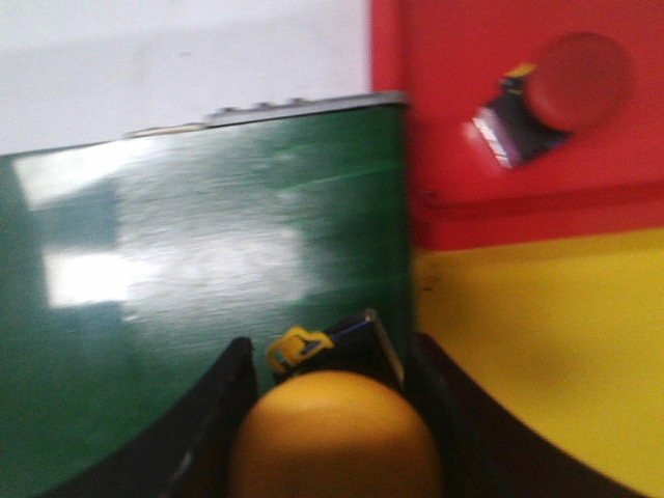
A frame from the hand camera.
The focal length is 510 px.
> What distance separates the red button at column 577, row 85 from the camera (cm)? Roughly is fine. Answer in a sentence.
Relative to the camera, the red button at column 577, row 85 sits at a depth of 20 centimetres.
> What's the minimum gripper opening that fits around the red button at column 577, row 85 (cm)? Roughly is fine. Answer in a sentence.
The real width of the red button at column 577, row 85 is roughly 3 centimetres.
